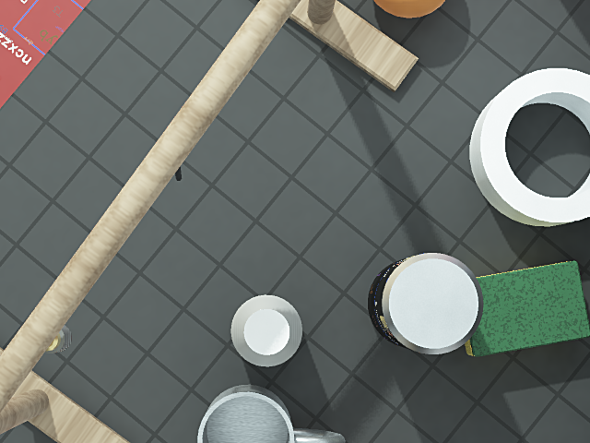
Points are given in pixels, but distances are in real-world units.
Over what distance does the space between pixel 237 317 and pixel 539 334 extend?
221 mm

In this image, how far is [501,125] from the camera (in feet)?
2.95

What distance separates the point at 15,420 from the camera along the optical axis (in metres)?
0.79

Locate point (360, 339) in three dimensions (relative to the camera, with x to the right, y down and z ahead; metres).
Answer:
(0.049, 0.087, 0.934)

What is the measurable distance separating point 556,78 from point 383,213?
159 mm

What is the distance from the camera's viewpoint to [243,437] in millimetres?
924

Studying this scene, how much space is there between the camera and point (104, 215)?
0.70 m

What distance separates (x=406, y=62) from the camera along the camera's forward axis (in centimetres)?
93.6

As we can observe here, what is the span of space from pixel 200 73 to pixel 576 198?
0.29 meters

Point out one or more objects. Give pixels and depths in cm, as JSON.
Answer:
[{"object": "bottle", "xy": [266, 330], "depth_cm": 82.4}, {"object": "sponge", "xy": [530, 309], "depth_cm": 90.5}, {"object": "can", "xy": [426, 303], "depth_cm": 81.5}]

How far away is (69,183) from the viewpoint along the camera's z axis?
36.87 inches

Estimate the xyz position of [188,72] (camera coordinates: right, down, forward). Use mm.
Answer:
(-80, -112, 944)

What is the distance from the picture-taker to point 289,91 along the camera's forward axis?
3.100 ft

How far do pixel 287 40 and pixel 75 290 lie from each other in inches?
13.00

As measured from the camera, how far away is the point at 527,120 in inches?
37.32
